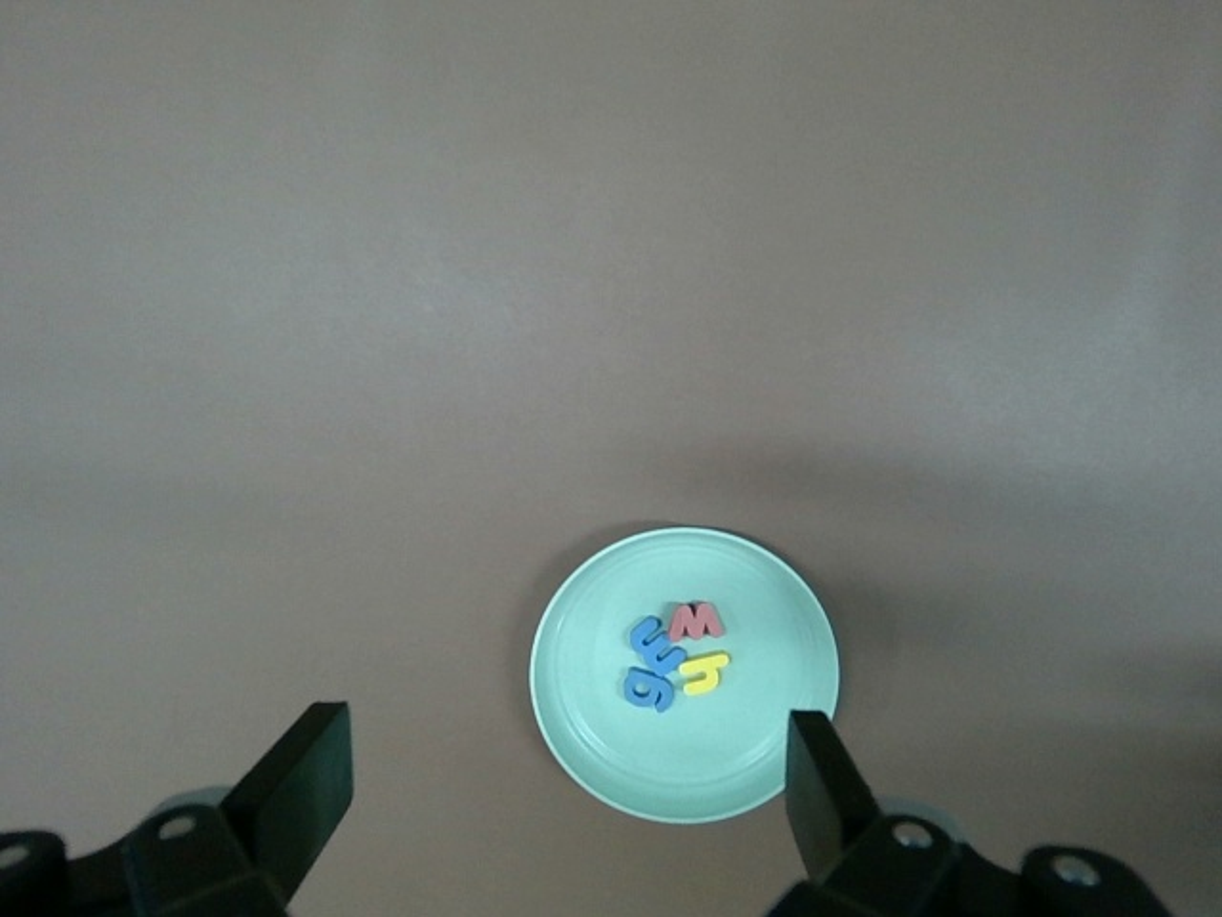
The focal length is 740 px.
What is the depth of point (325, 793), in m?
0.137
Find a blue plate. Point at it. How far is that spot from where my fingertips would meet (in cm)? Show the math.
Where the fingertips would meet: pixel (570, 746), depth ~ 16.4 cm
Blue plate: pixel (694, 763), depth ~ 50.3 cm
Forward = object depth - fingertip depth = 50.3 - 16.4 = 33.9 cm
Right of the fingertips ~ 6.3 cm
Down from the fingertips ~ 14.0 cm
Straight-line distance = sqrt(forward**2 + right**2 + down**2) = sqrt(33.9**2 + 6.3**2 + 14.0**2) = 37.2 cm
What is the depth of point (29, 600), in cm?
50.8
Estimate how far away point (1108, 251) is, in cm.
46.9
